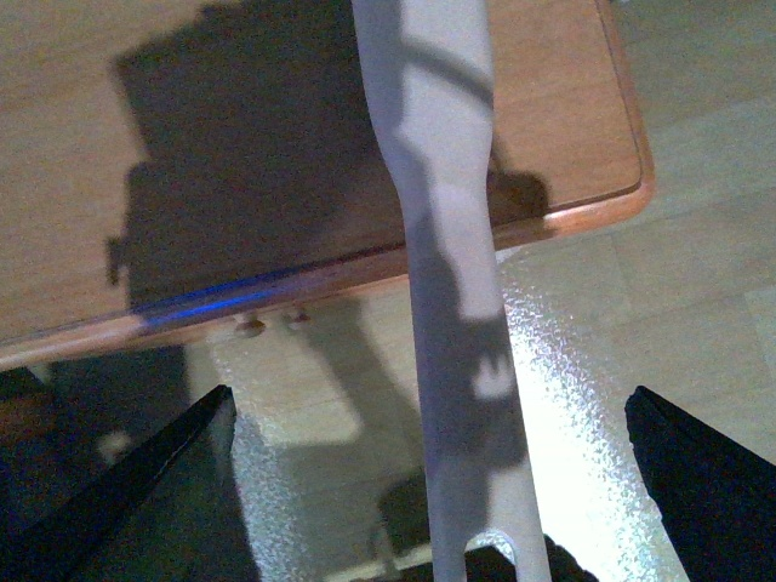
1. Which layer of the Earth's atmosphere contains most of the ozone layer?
The stratosphere
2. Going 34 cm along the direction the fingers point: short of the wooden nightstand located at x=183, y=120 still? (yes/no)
No.
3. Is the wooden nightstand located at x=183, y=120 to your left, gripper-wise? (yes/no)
Yes.
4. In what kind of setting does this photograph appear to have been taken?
Indoors, above a plank-patterned floor
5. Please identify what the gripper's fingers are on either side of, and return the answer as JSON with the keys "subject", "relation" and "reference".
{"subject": "gripper fingers", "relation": "on either side of", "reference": "long pale handle-like object"}
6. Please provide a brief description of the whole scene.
A long, pale handle-like object with an opening near its lower end runs down the view, between two dark gripper fingers. Behind it are a brown wooden surface with a rounded corner and a light floor with a bright, glossy reflection. Dark shadows fall across the wood, the floor and the pale object.
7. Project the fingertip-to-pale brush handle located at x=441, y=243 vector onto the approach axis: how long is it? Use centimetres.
About 5 cm, forward only.
